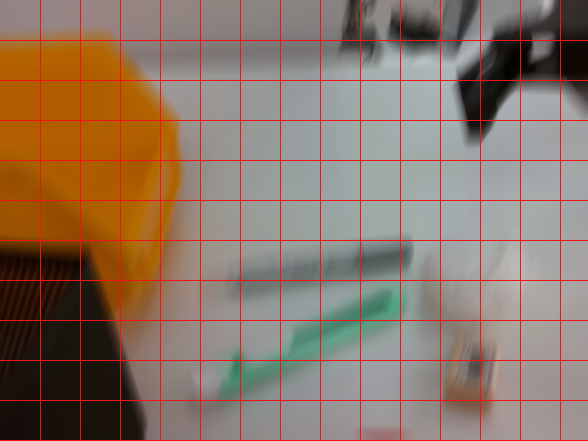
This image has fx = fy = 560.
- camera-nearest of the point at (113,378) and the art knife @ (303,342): The point at (113,378).
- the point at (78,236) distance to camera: 263mm.
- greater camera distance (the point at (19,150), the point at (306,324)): The point at (19,150).
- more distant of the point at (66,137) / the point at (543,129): The point at (543,129).
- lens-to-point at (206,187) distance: 424mm.
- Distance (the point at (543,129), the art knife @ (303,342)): 304mm.
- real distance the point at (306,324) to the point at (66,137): 209mm.
